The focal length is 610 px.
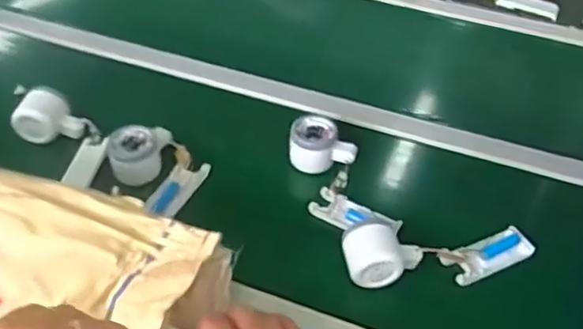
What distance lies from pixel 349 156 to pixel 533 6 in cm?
58.2

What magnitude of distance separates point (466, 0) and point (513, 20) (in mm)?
93

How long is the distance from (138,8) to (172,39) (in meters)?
0.151

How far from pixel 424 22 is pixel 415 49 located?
0.133 meters

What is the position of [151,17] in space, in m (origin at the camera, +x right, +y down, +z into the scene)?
(-0.467, -0.488, 2.043)

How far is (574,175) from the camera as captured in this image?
84.0 centimetres

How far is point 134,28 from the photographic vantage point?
2079 millimetres

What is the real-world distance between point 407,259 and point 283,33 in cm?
136.6

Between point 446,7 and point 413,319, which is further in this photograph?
point 446,7

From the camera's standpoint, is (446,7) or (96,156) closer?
(96,156)

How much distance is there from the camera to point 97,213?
0.551 meters

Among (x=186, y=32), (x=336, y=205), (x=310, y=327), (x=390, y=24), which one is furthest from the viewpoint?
(x=186, y=32)

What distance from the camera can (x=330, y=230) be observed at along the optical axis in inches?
28.17

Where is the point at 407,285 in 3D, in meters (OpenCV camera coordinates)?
(0.127, 0.132, 0.672)

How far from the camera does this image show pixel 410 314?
66.7 centimetres

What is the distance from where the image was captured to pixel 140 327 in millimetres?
541

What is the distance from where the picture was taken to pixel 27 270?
1.751ft

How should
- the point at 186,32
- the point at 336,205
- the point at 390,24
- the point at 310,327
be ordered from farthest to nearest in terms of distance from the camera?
the point at 186,32 → the point at 390,24 → the point at 336,205 → the point at 310,327

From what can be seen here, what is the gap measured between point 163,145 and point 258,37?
127.6cm

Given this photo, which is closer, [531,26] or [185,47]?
[531,26]

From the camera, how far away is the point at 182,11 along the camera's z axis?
2039 mm

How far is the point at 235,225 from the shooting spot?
70.1 cm

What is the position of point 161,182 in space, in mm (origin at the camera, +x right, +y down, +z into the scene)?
(-165, 23, 778)
